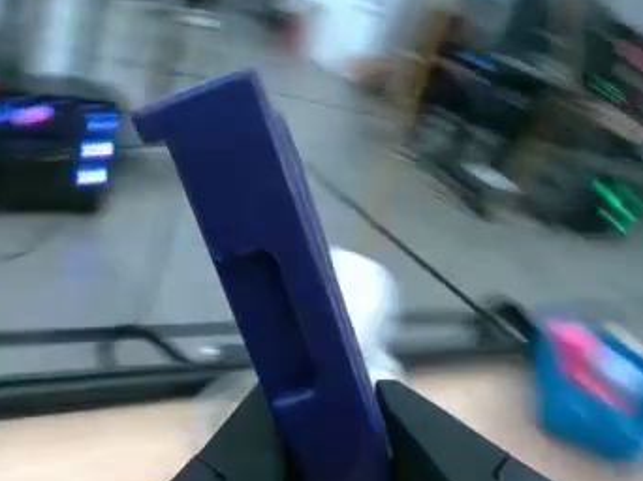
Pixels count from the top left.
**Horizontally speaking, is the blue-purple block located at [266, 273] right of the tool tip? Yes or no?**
no

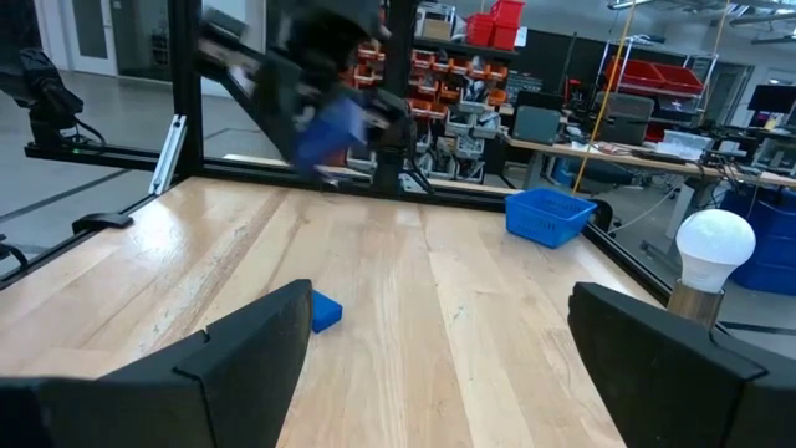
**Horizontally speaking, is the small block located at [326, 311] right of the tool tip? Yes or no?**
no

